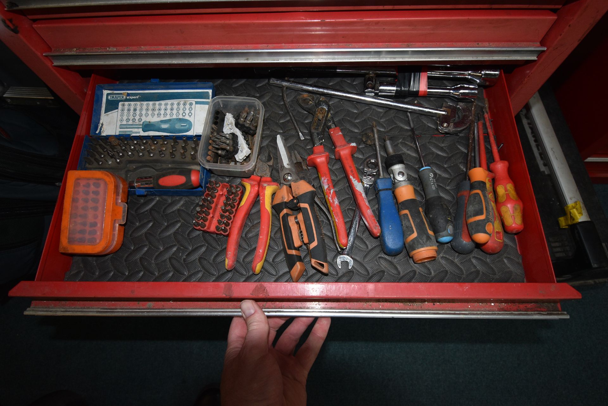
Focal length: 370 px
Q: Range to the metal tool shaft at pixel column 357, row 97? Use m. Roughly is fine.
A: ~0.52m
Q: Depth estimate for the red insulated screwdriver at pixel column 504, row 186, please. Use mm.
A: ~441mm
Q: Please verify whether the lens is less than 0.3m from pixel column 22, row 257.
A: No
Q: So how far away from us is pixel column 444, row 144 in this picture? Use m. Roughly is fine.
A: ~0.51m
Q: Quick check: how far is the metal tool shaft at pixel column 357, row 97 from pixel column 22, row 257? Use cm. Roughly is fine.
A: ~54cm
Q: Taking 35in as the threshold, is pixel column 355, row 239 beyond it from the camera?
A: No
